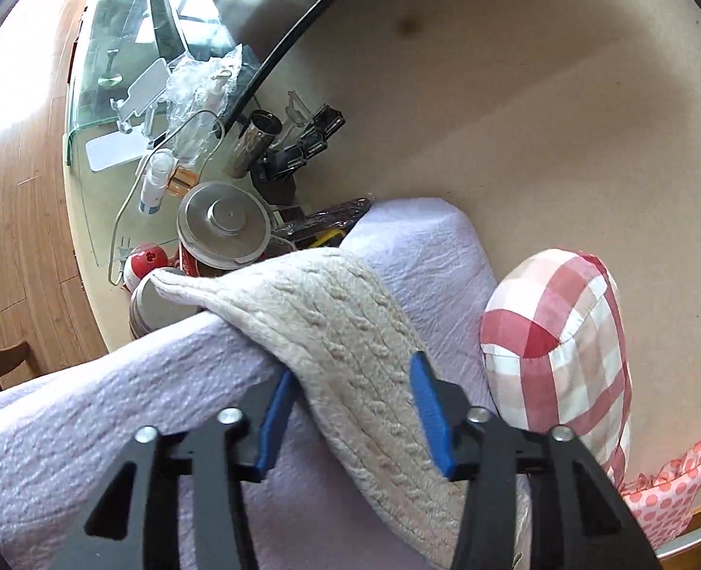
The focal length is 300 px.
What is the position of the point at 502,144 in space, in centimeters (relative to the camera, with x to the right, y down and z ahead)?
(20.2, -18.9, 32.2)

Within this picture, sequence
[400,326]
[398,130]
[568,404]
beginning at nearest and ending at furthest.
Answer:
[400,326] → [568,404] → [398,130]

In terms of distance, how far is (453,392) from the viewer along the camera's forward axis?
8.6 centimetres

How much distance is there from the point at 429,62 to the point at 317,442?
463 millimetres

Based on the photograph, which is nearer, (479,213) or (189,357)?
(189,357)

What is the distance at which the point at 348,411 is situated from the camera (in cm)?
11.1

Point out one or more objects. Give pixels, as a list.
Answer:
- cluttered side table [98,186]
- steel pot [225,224]

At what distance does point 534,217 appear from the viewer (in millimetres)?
331

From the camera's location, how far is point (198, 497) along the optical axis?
4.4 centimetres

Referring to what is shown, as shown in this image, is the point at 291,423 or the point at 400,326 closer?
the point at 291,423

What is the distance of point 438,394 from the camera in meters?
0.086

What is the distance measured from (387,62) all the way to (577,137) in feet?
0.983

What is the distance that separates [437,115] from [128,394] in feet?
1.462

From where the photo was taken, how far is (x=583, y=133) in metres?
0.246

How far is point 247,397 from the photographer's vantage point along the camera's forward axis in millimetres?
84

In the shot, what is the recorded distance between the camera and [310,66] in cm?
43.2

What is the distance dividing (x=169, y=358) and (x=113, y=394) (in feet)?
0.080

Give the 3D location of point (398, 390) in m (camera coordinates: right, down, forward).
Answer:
(0.023, 0.050, 0.132)
